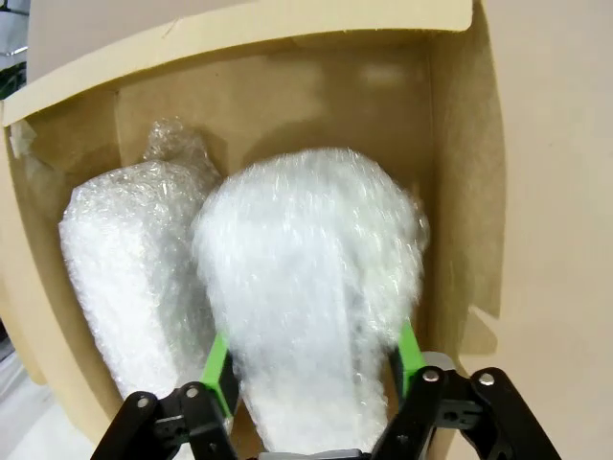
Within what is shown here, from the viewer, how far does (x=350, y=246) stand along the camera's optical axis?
10.0 centimetres

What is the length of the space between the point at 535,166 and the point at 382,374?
0.142 m

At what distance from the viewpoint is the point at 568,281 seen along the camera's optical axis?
0.185 metres

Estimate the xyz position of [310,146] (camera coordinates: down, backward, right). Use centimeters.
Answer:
(-4.6, -17.7, 0.1)

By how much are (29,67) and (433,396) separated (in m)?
0.315

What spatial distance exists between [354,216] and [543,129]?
14.1 cm

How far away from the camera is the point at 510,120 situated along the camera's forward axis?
159mm

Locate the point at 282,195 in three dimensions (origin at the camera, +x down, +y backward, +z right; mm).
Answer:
(-12, -101, -8)

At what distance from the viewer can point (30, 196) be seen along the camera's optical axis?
4.84 inches

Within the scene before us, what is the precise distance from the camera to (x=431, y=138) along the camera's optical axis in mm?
166

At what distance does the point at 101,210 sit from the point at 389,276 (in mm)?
112

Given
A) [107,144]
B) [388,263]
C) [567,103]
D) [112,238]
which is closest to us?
[388,263]

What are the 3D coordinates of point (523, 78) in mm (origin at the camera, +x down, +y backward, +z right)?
(-85, -149, 115)

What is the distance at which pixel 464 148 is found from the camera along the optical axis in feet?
0.377

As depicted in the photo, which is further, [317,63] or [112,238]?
[317,63]

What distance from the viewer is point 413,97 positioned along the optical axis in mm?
161

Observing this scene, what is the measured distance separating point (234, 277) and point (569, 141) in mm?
192

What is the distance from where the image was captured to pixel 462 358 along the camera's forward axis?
127 millimetres

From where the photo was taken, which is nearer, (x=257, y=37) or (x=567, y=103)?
(x=257, y=37)

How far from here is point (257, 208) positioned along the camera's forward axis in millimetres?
101

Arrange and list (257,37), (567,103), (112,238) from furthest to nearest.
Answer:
(567,103)
(112,238)
(257,37)

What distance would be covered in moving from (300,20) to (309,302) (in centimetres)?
8.0

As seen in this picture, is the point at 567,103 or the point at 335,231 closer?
the point at 335,231
